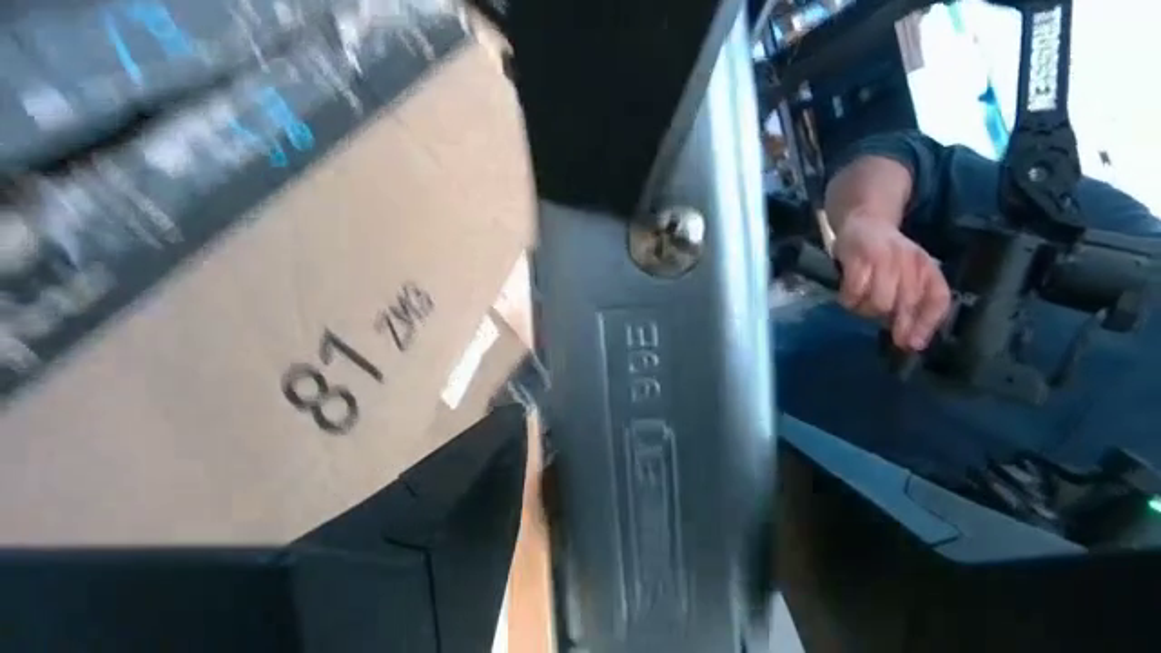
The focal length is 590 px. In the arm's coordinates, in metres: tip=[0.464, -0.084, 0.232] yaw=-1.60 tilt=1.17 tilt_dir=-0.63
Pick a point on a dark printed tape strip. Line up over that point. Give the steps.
Dark printed tape strip: pixel (138, 207)
Where the gripper would land: (293, 518)
Offset right in the image ≈ -0.065 m
Offset up in the image ≈ 0.078 m
Image right, in the arm's axes = (cos(yaw), sin(yaw)) = (cos(-1.60), sin(-1.60)) = (-0.029, -1.000)
Image up, in the arm's axes = (-sin(yaw), cos(yaw)) = (1.000, -0.029)
Move = offset right × image right + offset up × image up = -0.065 × (-0.029, -1.000) + 0.078 × (1.000, -0.029) = (0.080, 0.063) m
Goal = tip + move = (0.464, -0.084) + (0.080, 0.063) = (0.544, -0.021) m
Distance to move = √(0.080² + 0.063²) = 0.102 m
Lined up already (within 0.02 m)? 0.102 ≥ 0.02, so no
